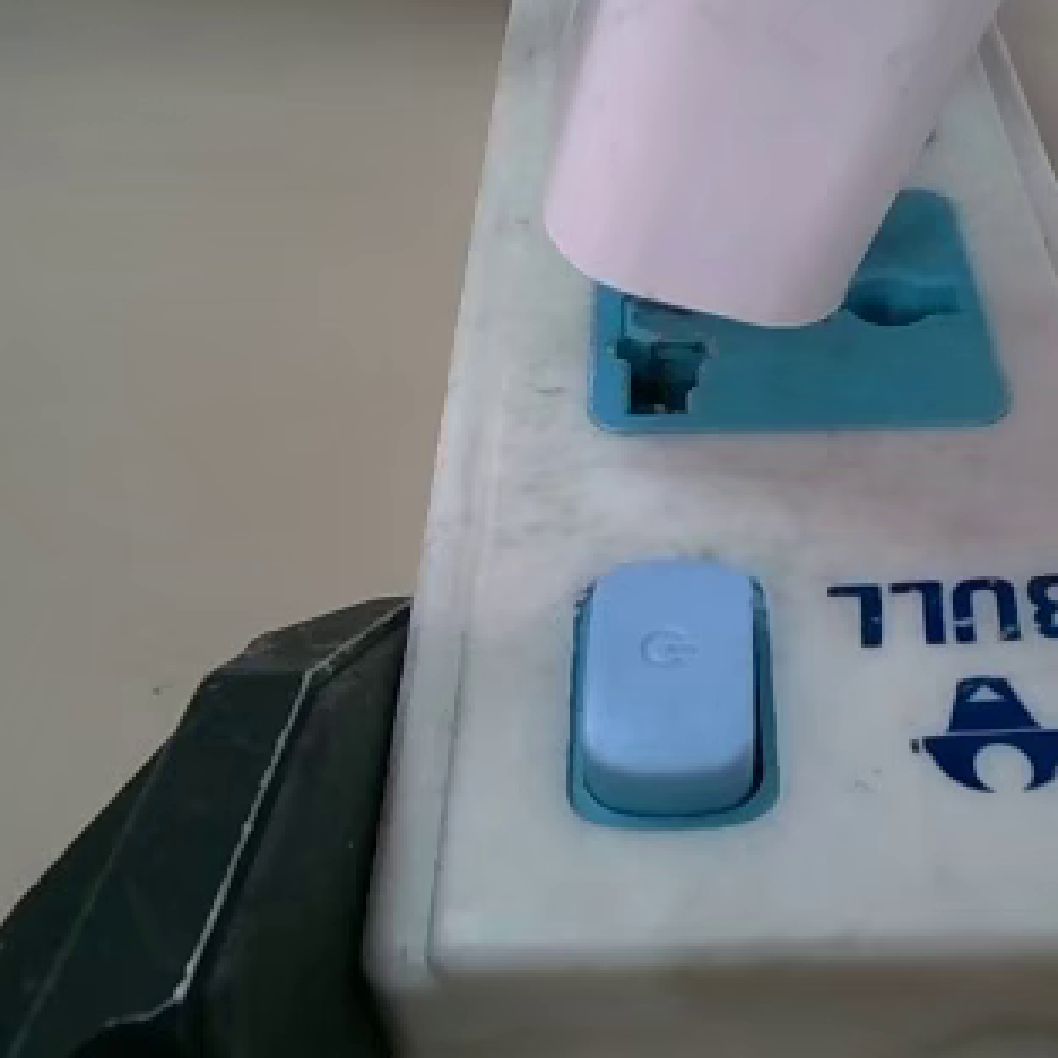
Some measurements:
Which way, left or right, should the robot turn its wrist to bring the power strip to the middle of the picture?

right

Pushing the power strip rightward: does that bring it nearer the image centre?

no

